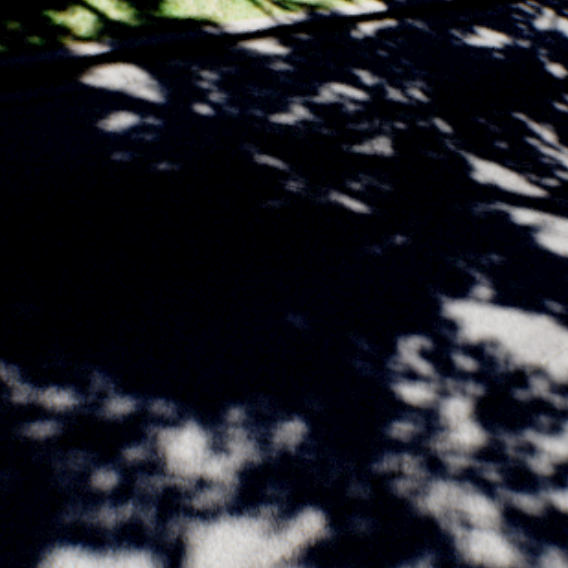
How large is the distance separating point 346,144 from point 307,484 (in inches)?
123

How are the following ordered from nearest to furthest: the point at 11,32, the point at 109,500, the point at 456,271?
1. the point at 109,500
2. the point at 456,271
3. the point at 11,32

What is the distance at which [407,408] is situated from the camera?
4105 mm

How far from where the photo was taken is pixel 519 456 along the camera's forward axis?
406cm

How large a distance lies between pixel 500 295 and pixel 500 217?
2.99ft

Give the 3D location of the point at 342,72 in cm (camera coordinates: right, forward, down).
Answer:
(65, 616, -234)

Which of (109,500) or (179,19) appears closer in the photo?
(109,500)

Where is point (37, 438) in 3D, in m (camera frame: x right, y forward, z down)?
(-1.36, 3.60, 0.83)

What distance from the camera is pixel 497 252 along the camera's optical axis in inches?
200

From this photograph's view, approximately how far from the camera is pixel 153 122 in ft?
17.0

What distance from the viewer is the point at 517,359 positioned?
4496 mm

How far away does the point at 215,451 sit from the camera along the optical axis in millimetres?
3733

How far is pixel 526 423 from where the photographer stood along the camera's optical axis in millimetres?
4209

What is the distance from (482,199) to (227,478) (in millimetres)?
3432

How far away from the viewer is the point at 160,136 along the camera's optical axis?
5092 mm

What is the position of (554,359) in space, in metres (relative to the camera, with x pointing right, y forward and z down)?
(2.13, 4.56, 0.57)

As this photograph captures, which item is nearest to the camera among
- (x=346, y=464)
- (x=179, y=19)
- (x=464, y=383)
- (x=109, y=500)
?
(x=109, y=500)

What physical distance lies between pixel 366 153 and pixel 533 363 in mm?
2387

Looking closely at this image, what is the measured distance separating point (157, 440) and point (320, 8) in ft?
17.1

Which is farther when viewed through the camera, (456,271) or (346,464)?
(456,271)

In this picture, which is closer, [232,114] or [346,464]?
[346,464]

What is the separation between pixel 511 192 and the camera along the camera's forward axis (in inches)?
219

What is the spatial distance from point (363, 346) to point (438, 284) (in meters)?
0.93
